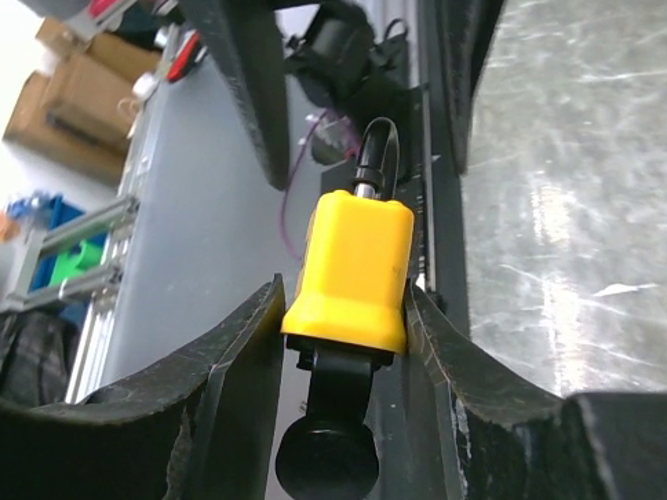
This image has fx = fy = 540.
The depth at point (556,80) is 47.3cm.
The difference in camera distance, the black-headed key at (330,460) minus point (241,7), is -6.0cm.
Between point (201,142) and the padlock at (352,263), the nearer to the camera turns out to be the padlock at (352,263).
